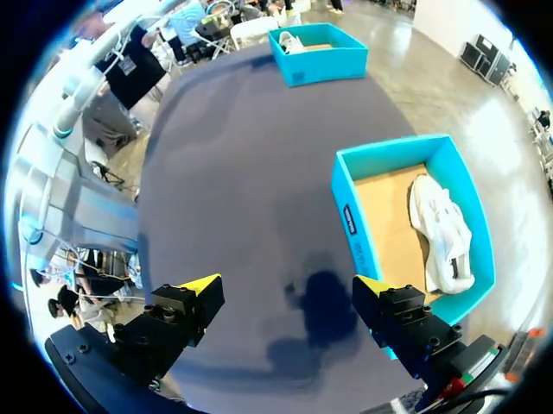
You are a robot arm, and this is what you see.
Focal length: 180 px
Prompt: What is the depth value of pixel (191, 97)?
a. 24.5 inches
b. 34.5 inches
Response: a

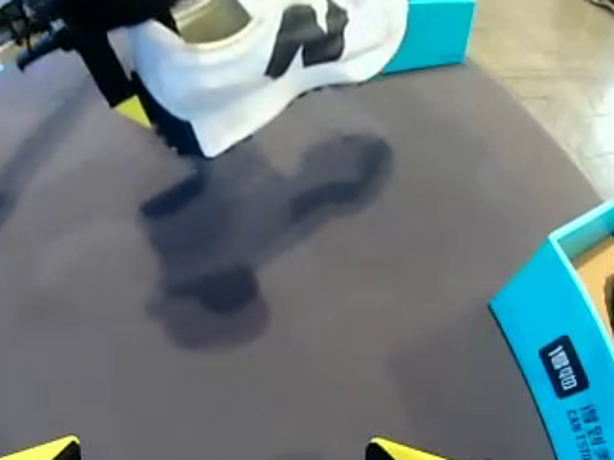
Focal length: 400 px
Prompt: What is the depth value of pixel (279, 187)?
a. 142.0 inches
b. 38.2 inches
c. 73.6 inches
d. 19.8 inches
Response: d

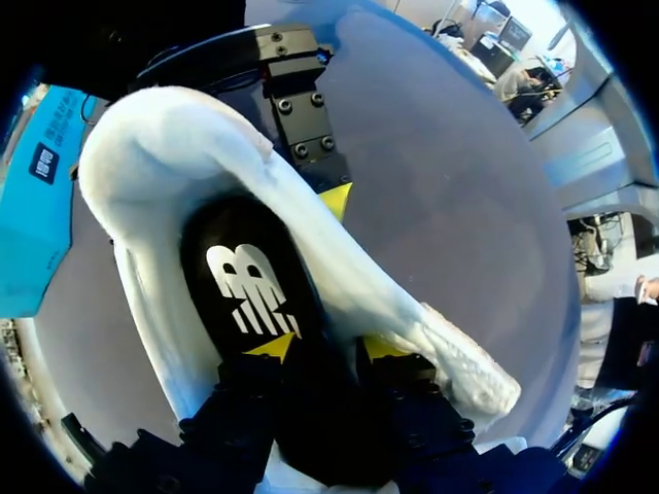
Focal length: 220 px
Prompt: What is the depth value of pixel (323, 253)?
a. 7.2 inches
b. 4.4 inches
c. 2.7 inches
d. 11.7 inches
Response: c

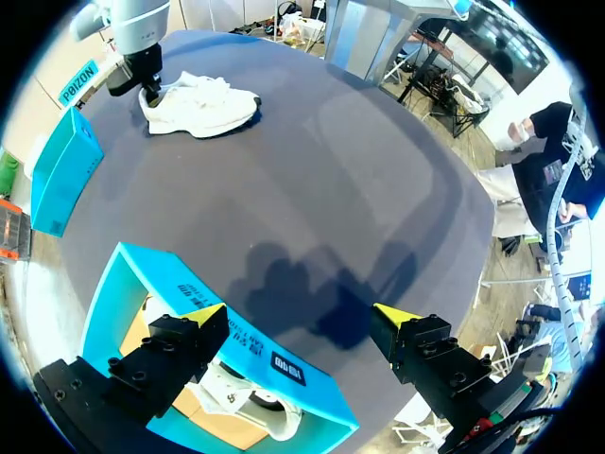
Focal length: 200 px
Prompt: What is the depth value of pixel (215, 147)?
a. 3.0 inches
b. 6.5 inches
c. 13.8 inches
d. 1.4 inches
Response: c

